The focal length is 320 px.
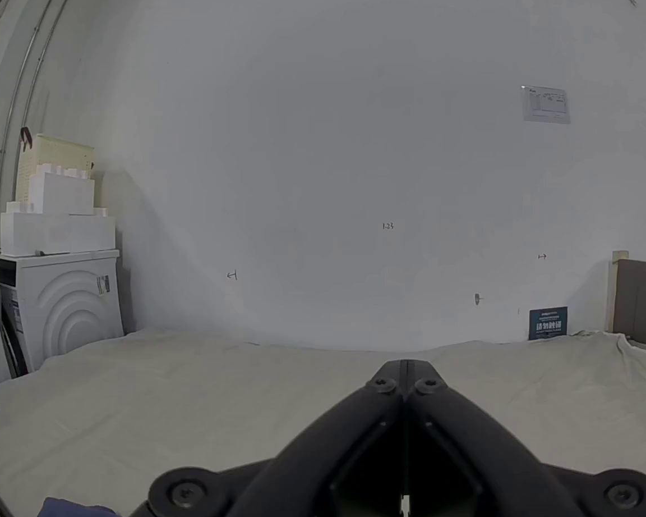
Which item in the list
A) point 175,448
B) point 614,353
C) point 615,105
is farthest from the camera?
point 615,105

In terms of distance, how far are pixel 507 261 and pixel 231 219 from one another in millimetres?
1112

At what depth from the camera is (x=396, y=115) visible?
1108 millimetres

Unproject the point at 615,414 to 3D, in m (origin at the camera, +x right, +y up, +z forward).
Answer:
(0.605, -0.381, 0.436)

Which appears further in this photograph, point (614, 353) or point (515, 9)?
point (515, 9)

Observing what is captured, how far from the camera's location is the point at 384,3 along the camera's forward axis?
107.0 centimetres

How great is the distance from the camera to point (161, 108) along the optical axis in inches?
53.79

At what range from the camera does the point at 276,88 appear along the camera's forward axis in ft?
3.98

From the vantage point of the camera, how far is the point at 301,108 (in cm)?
119.5

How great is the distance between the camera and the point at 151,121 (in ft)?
4.55

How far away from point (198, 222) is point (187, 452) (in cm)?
98.6

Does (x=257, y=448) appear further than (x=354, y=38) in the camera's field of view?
No

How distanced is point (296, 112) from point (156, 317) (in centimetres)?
114.4

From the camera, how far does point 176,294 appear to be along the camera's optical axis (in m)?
1.40

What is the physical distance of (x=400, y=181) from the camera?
1.13m

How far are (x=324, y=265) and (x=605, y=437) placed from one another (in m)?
1.04

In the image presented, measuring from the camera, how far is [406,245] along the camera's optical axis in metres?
1.14

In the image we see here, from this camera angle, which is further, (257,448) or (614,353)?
(614,353)

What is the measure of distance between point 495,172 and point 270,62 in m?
1.06

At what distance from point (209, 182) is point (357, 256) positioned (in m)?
0.71

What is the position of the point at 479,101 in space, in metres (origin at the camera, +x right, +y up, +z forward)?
(0.589, 0.614, 1.023)

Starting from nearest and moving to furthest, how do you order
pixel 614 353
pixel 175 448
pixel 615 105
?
pixel 175 448 → pixel 614 353 → pixel 615 105

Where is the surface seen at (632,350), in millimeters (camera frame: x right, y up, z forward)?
(922, -331, 628)
